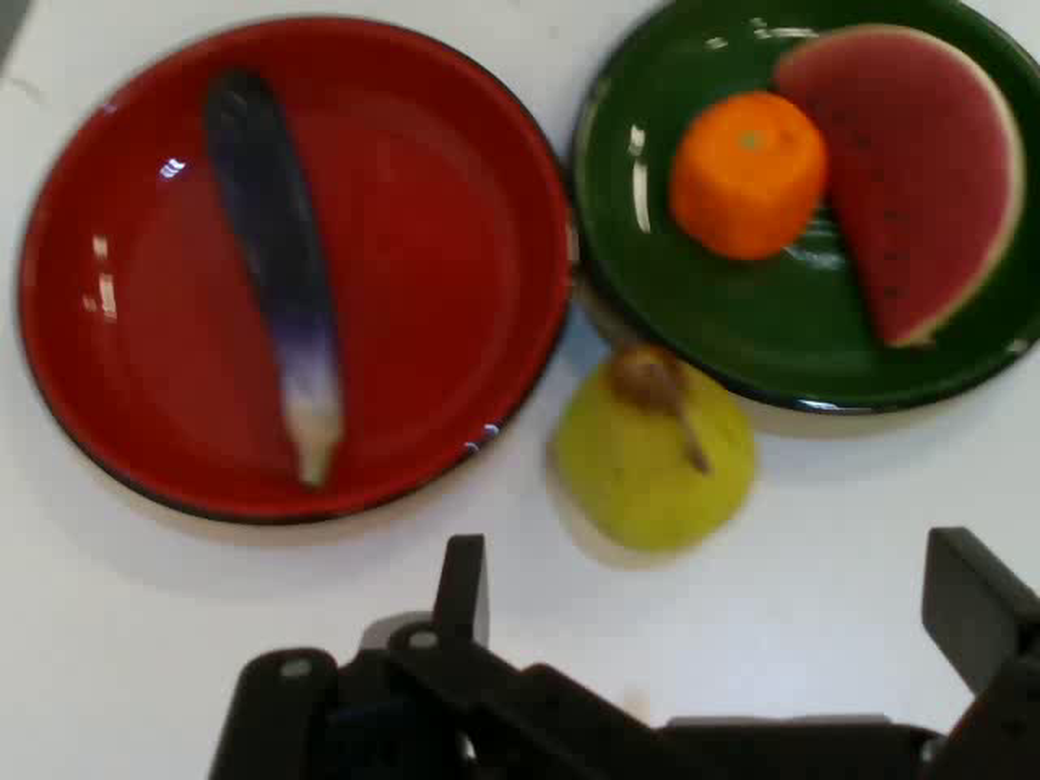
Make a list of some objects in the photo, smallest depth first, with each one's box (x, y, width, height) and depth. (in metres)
- green pear: [552, 346, 204, 206], 0.347 m
- red watermelon slice: [774, 24, 251, 322], 0.407 m
- orange tangerine: [670, 91, 157, 169], 0.412 m
- purple eggplant: [205, 72, 138, 416], 0.428 m
- green plate: [574, 0, 466, 413], 0.431 m
- red plate: [20, 18, 552, 505], 0.465 m

